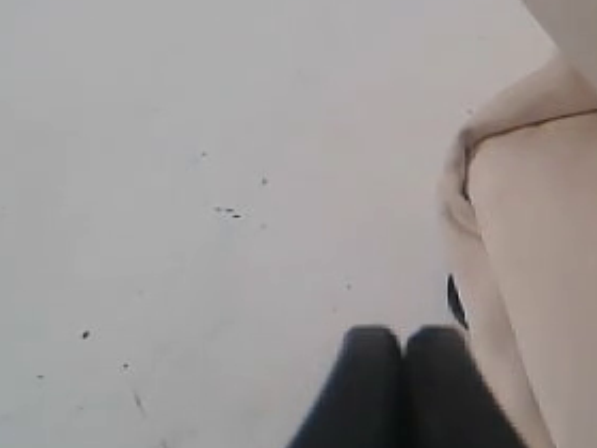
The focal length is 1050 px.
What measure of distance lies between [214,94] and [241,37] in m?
0.03

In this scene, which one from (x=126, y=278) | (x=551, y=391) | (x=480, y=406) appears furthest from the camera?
(x=126, y=278)

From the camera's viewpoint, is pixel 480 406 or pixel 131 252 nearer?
pixel 480 406

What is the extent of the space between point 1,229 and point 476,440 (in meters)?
0.27

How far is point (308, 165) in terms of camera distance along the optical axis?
339mm

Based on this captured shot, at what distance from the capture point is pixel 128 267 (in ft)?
1.04

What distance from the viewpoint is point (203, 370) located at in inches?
11.37

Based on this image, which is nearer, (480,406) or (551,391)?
(480,406)

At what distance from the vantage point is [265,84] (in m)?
0.37

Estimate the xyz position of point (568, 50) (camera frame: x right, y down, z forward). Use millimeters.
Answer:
(44, -28, 168)

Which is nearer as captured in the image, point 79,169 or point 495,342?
point 495,342

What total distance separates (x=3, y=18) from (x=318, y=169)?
160 millimetres

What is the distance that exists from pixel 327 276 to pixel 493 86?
101mm

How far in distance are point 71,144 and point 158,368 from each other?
10.3 cm

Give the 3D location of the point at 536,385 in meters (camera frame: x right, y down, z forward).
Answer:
(0.061, 0.041, 0.270)

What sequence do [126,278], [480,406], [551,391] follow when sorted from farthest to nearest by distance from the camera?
[126,278] > [551,391] > [480,406]

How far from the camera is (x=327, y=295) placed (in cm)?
30.0

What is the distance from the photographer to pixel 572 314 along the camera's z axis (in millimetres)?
282

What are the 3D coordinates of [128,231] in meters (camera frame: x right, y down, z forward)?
(-0.051, 0.002, 0.328)

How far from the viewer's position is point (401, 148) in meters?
0.34

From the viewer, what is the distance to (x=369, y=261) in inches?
12.10

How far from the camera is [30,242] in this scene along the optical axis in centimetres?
33.1

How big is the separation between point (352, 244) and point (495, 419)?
8.61 inches
